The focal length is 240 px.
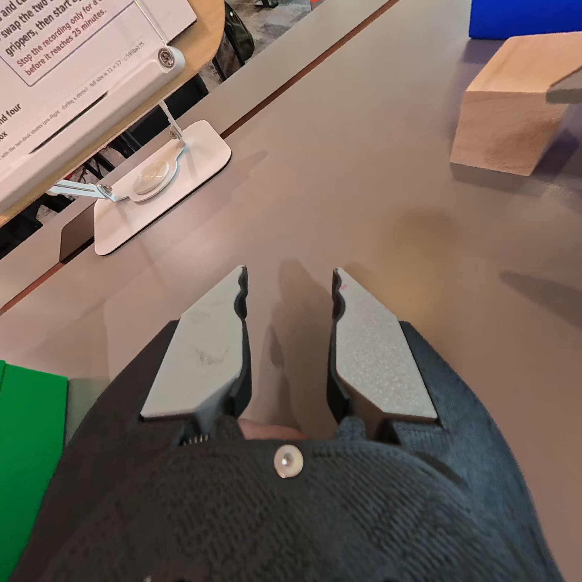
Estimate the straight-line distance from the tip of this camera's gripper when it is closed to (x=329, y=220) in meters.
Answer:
0.079

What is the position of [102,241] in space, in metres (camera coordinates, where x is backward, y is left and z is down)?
(-0.332, 0.257, -0.068)

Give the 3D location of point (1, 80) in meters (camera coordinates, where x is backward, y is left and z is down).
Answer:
(-0.182, 0.216, -0.157)

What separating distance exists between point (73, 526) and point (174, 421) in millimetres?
22

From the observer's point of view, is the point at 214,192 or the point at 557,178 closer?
the point at 557,178

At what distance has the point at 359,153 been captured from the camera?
231mm

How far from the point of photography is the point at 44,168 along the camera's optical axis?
20.1 cm

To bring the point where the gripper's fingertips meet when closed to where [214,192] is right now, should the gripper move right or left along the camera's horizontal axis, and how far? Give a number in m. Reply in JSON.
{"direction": "left", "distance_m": 0.091}

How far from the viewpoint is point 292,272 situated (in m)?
0.199

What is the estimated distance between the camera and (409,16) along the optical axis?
305mm

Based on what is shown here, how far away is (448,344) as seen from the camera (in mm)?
137

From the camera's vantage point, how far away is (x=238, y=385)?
70 mm

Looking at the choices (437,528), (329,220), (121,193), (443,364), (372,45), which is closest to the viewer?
(437,528)

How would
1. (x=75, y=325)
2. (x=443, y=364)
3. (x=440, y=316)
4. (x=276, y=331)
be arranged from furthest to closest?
(x=75, y=325) > (x=276, y=331) > (x=440, y=316) > (x=443, y=364)

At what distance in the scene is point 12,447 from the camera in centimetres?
17.4

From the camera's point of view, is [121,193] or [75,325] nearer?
[75,325]

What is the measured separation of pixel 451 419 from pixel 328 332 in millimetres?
105

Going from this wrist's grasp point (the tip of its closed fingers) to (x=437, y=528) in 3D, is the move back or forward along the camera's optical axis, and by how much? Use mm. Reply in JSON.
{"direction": "back", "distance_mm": 111}

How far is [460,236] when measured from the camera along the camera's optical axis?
16.1 cm

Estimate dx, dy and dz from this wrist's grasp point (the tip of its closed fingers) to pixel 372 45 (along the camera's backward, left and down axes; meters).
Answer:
(-0.154, -0.102, -0.295)

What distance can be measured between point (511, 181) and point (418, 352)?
16.7 centimetres

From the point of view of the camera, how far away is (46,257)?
1.273ft

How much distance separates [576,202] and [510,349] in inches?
4.00

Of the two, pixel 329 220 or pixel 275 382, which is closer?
pixel 275 382

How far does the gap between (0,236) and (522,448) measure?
2033 millimetres

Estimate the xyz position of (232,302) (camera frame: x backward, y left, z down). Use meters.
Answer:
(-0.101, 0.024, 0.005)

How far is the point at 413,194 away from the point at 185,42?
230 mm
